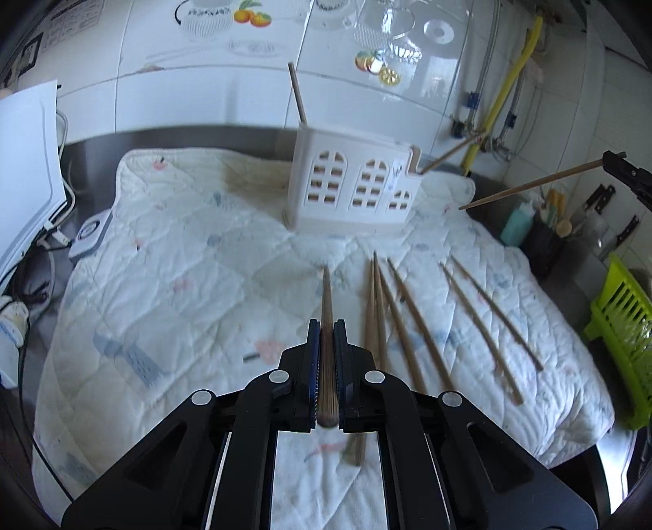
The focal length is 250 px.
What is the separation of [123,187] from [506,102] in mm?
850

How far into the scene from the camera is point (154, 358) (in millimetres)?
154

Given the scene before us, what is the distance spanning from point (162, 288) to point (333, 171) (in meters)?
0.237

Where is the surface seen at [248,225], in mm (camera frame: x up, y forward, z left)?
(52, 326, 109)

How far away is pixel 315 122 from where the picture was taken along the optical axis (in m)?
0.405

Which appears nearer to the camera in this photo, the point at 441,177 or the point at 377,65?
the point at 377,65

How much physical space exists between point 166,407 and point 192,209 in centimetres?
28.2

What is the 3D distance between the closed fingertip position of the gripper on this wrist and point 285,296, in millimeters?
121

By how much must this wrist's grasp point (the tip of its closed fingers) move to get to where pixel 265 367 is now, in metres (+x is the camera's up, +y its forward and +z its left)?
(-0.046, 0.050, 0.049)

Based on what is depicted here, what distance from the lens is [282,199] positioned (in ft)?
1.327

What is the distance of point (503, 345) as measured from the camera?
0.810 ft

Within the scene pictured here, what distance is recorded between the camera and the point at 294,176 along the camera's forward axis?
0.310m

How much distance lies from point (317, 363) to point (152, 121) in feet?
1.534

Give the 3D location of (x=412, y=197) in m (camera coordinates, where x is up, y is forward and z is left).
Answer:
(0.102, 0.364, -0.130)

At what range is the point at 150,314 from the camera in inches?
7.22

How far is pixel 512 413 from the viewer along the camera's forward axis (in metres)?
0.171

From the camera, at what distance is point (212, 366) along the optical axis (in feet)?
0.552

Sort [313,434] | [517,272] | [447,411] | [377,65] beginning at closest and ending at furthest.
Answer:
[447,411] < [313,434] < [377,65] < [517,272]

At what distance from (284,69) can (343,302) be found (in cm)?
38.1

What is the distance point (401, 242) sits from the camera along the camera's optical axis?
0.382 m

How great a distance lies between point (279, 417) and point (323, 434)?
0.112m

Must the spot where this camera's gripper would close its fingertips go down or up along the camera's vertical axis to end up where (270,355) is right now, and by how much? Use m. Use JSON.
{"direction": "down", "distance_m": 0.039}

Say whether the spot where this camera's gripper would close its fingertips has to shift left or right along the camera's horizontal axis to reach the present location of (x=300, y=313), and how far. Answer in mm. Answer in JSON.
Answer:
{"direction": "left", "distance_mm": 26}

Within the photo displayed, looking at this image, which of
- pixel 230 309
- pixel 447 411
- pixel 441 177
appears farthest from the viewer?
pixel 441 177

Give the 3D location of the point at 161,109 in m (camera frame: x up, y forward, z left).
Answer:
(0.264, 0.298, 0.286)

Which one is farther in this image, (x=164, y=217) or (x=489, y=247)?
(x=489, y=247)

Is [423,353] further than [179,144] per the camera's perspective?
No
